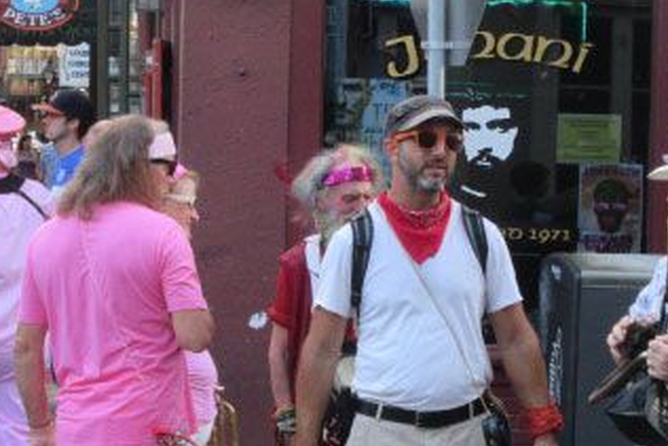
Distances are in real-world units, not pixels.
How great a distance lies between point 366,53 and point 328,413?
17.6 ft

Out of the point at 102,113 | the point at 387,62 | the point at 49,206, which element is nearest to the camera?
the point at 49,206

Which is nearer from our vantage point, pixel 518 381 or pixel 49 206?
pixel 518 381

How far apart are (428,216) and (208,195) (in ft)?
16.5

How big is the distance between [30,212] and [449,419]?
337 centimetres

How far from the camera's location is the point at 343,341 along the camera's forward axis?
7.08 m

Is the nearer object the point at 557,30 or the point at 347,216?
the point at 347,216

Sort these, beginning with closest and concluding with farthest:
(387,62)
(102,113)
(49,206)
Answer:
(49,206) < (387,62) < (102,113)

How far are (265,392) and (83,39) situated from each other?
45.7 feet

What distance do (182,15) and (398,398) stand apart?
5.45 m

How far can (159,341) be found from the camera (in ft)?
22.3

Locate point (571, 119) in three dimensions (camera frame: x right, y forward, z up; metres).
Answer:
(1.25, 12.03, 0.54)

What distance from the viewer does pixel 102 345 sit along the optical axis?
677 cm

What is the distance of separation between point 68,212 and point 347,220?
947mm

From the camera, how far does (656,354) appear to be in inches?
239

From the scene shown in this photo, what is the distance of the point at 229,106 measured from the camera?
1153cm

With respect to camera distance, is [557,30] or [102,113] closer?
[557,30]

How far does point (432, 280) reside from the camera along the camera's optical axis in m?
6.51

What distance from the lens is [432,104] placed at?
659 cm

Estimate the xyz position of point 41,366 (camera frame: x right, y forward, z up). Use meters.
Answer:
(-0.89, 6.92, -0.44)

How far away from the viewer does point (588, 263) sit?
9.27 m

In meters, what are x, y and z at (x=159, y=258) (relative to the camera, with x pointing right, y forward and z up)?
(-0.52, 6.77, -0.11)

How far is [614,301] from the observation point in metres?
9.10
